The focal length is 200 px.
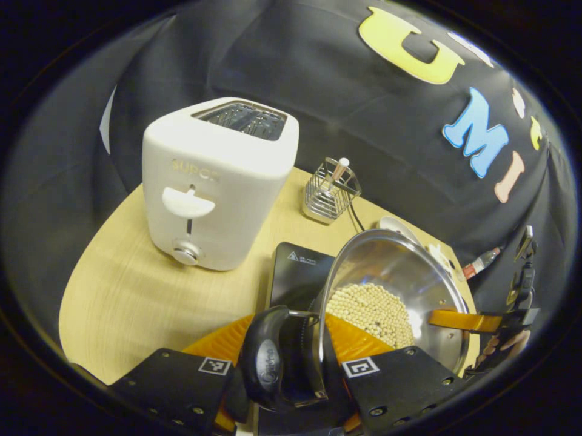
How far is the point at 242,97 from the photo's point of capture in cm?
37.9

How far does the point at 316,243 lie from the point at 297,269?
0.131 meters

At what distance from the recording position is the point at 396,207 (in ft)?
2.081

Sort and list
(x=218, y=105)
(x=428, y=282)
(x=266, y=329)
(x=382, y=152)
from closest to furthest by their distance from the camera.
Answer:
(x=266, y=329) → (x=218, y=105) → (x=428, y=282) → (x=382, y=152)

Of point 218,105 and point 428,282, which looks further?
point 428,282

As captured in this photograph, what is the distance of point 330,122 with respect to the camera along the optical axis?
17.21 inches

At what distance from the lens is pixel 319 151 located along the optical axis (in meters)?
0.500

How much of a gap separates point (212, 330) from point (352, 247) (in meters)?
0.181

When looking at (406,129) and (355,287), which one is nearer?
(355,287)

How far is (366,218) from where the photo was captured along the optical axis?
19.40 inches

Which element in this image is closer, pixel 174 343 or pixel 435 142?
pixel 174 343

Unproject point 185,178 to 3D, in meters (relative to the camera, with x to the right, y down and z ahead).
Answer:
(-0.073, -0.031, 0.117)

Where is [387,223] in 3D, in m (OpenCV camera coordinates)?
(0.267, 0.015, 0.489)

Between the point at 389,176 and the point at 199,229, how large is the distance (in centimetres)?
58.2

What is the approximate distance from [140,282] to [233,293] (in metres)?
0.115

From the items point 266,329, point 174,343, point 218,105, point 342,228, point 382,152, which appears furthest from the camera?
point 382,152

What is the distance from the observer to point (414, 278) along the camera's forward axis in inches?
9.56

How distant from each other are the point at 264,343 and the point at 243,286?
148 mm

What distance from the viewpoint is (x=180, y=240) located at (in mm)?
165

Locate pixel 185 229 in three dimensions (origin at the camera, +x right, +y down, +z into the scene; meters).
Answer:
(-0.093, 0.011, 0.153)

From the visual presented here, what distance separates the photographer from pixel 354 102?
389 millimetres

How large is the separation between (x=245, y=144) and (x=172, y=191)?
66 mm

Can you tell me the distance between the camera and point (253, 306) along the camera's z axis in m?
0.208
